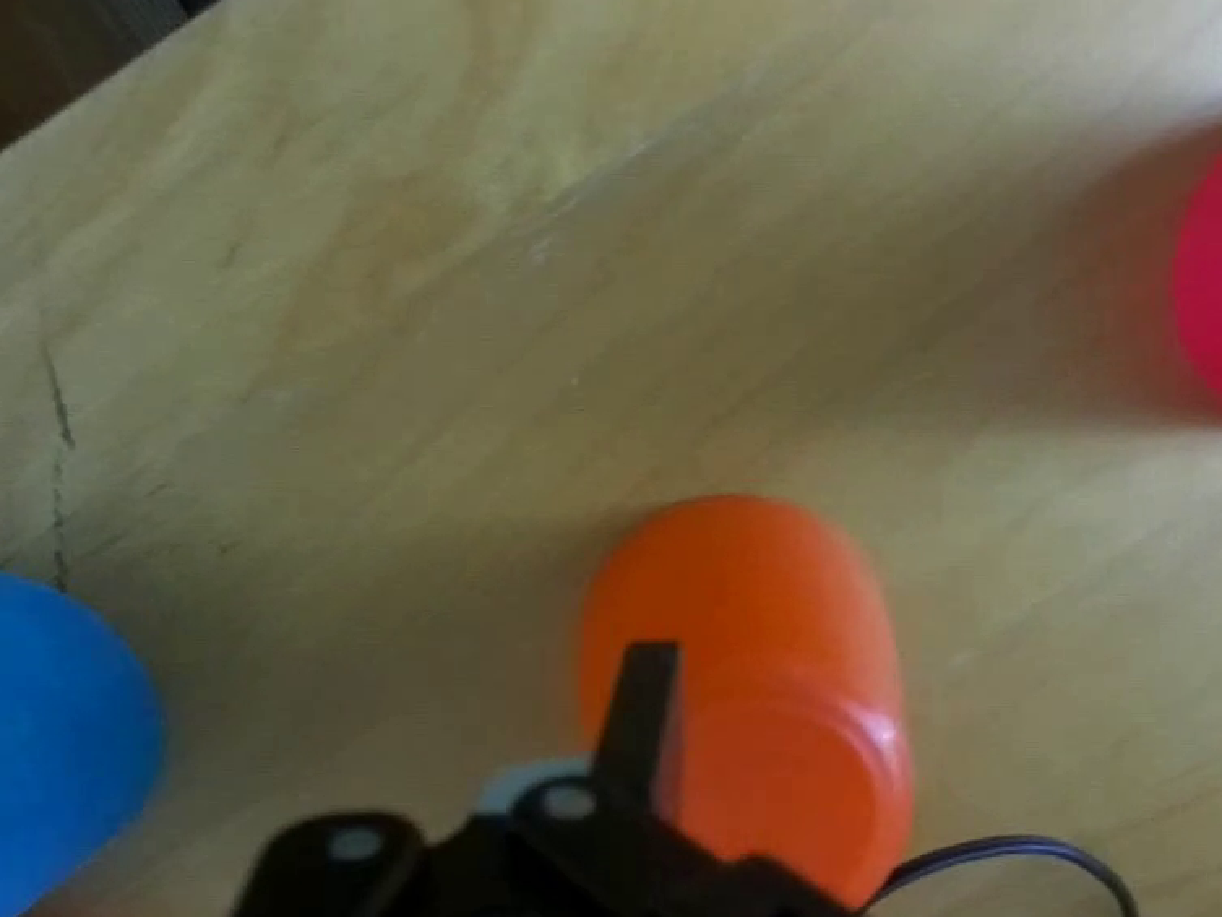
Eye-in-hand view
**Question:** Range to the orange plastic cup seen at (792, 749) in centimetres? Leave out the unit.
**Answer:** 20.3

